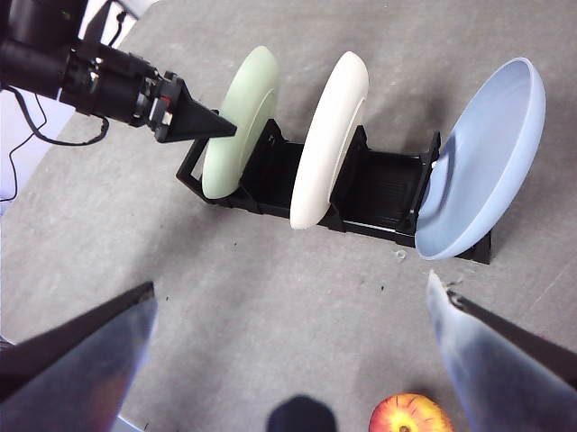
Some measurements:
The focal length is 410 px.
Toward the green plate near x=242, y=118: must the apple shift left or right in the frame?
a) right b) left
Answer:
b) left
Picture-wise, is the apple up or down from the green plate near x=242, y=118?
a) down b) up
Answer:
a) down
